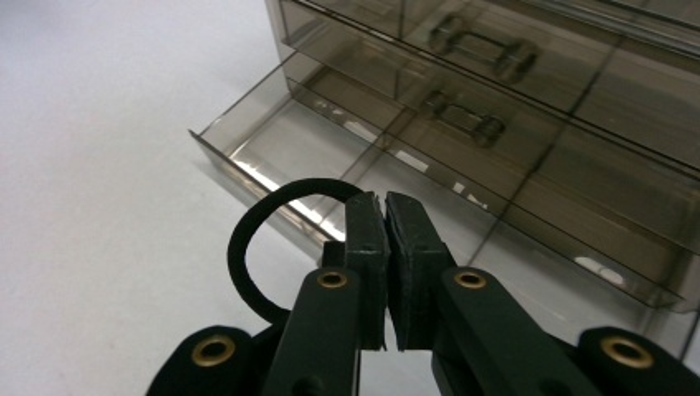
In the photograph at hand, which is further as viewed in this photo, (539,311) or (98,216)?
(98,216)

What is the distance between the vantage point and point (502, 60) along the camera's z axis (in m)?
0.116

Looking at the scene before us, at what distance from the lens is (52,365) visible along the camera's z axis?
160 mm

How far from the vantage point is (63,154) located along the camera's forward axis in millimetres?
223

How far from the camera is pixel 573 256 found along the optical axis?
0.169 m

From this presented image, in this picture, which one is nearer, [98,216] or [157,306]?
[157,306]

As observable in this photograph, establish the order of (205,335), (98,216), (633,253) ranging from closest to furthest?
(205,335), (633,253), (98,216)

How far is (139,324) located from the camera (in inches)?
6.59

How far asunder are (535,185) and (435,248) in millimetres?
106

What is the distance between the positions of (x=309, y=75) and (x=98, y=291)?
0.158 meters

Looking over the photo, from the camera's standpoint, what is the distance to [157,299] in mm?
173

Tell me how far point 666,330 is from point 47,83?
1.300ft

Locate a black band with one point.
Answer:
(245, 238)

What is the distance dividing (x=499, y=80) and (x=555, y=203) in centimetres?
6.3

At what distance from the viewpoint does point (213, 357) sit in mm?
55

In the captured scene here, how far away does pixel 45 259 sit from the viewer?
18.7cm

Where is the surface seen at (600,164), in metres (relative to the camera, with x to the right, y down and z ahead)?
(0.092, -0.012, 0.130)

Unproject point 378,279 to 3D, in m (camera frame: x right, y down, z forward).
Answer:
(0.006, 0.017, 0.075)
